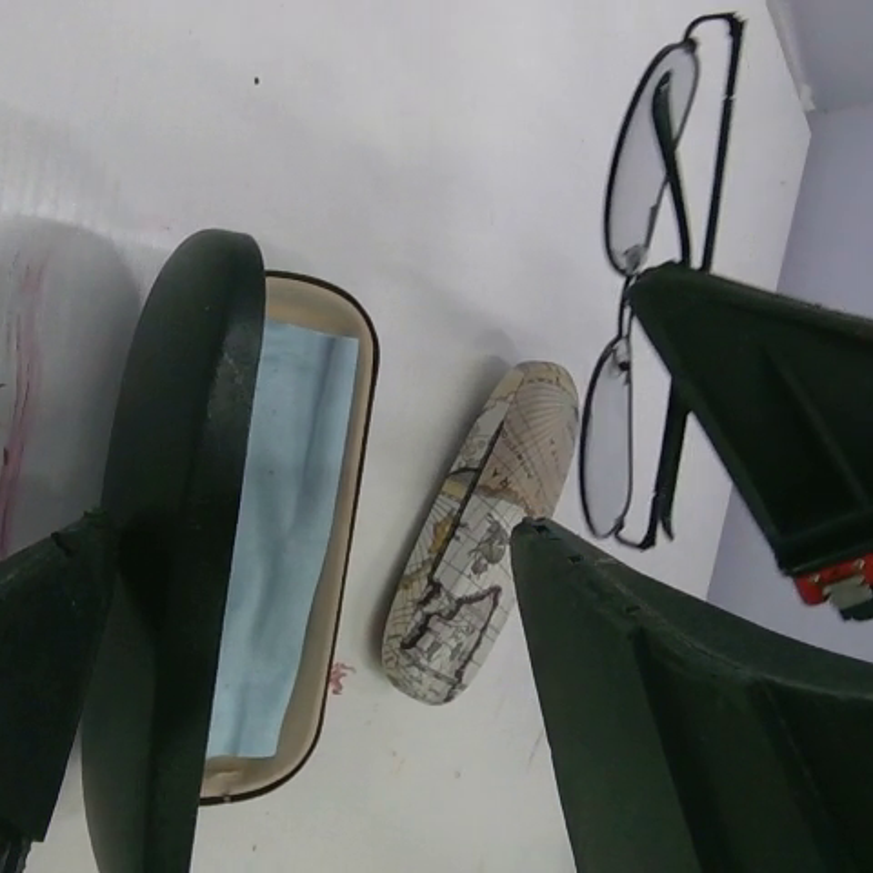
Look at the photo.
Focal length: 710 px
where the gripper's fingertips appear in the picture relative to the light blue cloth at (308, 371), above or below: below
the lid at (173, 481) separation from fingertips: 0.03 m
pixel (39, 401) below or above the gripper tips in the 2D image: above
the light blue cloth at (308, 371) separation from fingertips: 0.07 m
